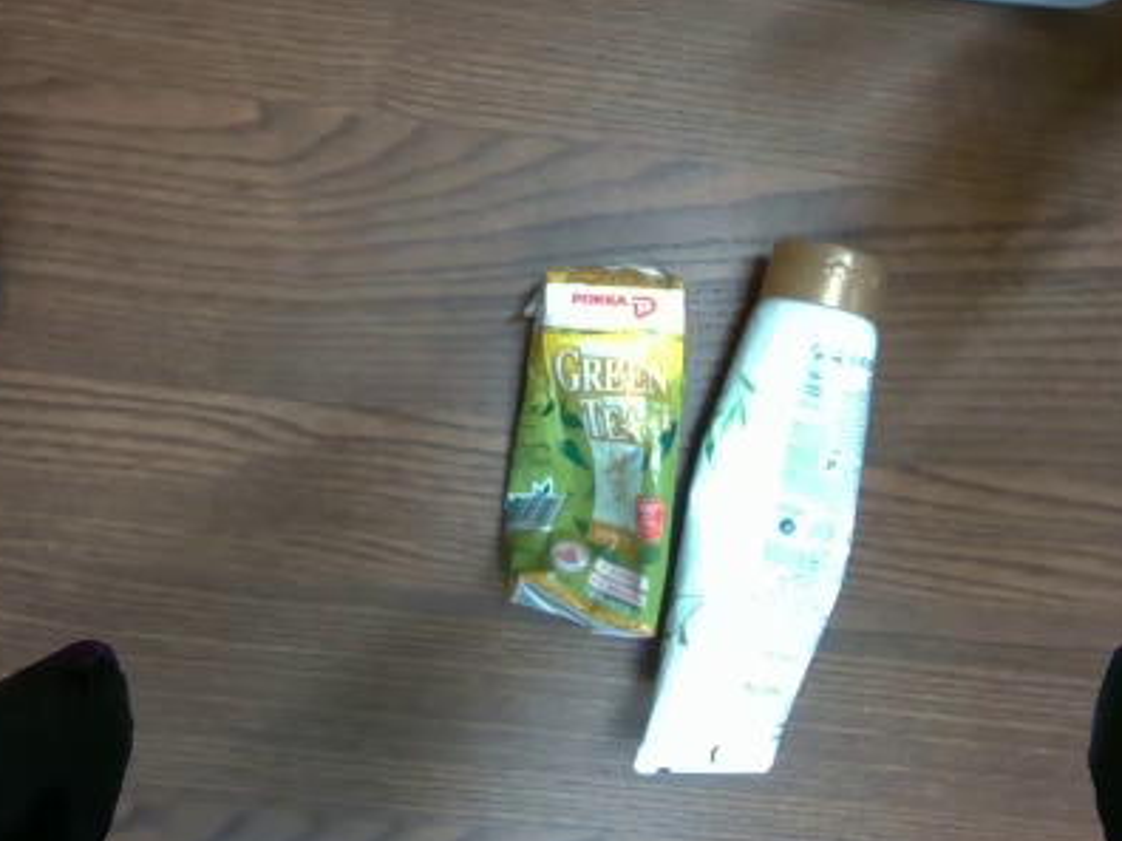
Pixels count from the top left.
A gripper closing on the packet needs an opening of about 6 centimeters.
The length of the packet is about 13 centimeters.
A string stretched from the white squeeze tube at pixel [777, 468] to the packet at pixel [596, 451] would measure 7 centimeters.
The camera's distance to the white squeeze tube comes out to 35 centimeters.
